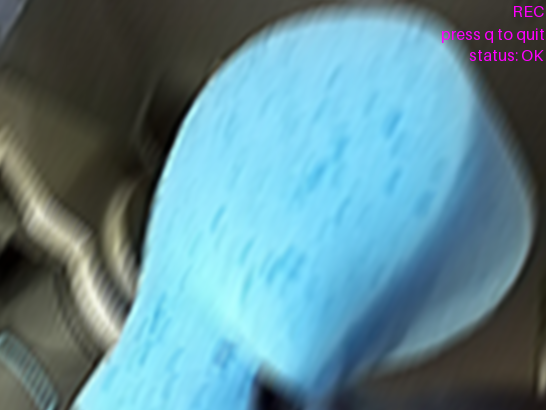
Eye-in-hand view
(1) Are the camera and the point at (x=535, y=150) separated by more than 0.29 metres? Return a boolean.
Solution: false
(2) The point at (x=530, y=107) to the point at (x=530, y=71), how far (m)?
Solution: My estimate is 0.014 metres.
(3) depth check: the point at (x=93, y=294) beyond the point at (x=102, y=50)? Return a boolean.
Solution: false
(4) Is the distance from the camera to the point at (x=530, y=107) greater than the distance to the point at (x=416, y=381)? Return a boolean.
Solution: false
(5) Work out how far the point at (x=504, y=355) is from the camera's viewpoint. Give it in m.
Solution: It's 0.191 metres away.
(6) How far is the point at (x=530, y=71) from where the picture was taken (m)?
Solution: 0.175 metres.
